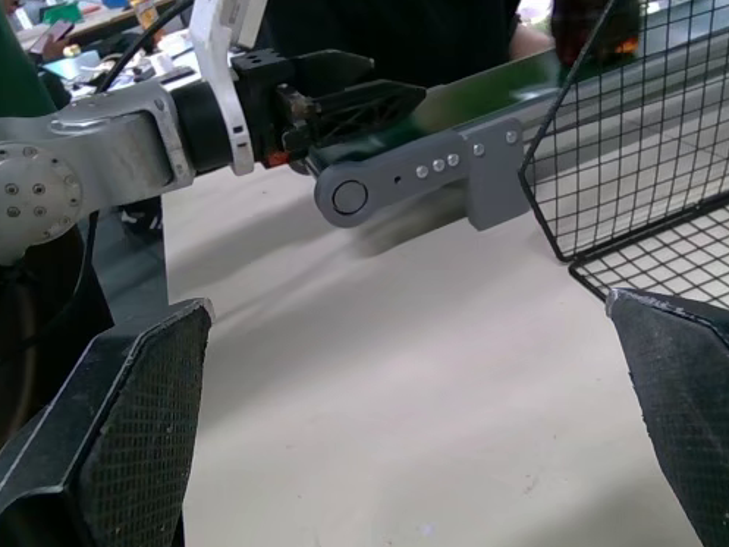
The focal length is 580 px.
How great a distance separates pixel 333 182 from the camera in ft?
1.09

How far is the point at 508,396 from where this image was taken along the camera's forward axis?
0.26 m

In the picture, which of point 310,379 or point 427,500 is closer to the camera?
point 427,500

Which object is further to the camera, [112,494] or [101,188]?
[101,188]

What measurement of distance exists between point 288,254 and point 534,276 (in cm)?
17.9

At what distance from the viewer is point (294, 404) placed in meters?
0.29

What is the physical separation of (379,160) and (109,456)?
0.30 metres

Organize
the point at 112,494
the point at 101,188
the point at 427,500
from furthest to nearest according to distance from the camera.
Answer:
1. the point at 101,188
2. the point at 427,500
3. the point at 112,494

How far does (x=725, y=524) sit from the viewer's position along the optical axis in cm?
7.2

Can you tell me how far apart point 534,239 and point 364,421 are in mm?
165

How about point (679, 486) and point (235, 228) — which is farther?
point (235, 228)

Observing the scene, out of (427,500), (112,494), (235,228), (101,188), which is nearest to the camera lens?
(112,494)

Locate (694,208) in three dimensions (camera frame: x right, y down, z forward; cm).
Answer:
(19.6, -3.8, 34.4)

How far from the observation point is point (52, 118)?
0.983 feet

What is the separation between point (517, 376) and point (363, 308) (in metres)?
0.11

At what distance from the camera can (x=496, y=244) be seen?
14.49 inches

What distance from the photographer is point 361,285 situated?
0.37 meters

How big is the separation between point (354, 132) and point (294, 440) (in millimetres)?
183

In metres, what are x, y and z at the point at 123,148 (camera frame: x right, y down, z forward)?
(-0.125, -0.065, 0.301)

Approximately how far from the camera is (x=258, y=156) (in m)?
0.34

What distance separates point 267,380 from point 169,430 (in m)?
0.24

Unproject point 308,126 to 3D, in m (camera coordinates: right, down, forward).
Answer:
(-0.031, -0.082, 0.326)

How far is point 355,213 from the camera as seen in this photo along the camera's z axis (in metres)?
0.35
